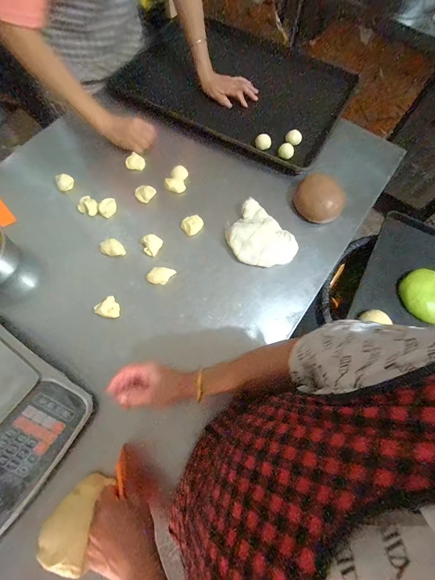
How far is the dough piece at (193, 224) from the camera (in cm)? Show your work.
Edge pixels: (183, 231), (201, 217)
Real span: about 5.0 cm
Span in the image = sqrt((201 - 183)^2 + (231 - 217)^2) = 23 px
Focal length: about 280 px
Distance = focal length * real span / span in the image = 280 * 5.0 / 23 = 60.9 cm
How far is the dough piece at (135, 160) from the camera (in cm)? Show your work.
Edge pixels: (125, 161), (145, 161)
Real span: about 5.1 cm
Span in the image = 145 - 125 = 20 px
Distance = focal length * real span / span in the image = 280 * 5.1 / 20 = 71.4 cm
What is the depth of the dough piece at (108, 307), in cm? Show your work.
Edge pixels: (93, 308), (120, 309)
Real span: about 5.4 cm
Span in the image = sqrt((120 - 93)^2 + (309 - 308)^2) = 27 px
Distance = focal length * real span / span in the image = 280 * 5.4 / 27 = 56.0 cm
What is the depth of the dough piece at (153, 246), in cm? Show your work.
Edge pixels: (152, 233), (152, 257)
Real span: about 5.1 cm
Span in the image = 257 - 233 = 24 px
Distance = focal length * real span / span in the image = 280 * 5.1 / 24 = 59.5 cm
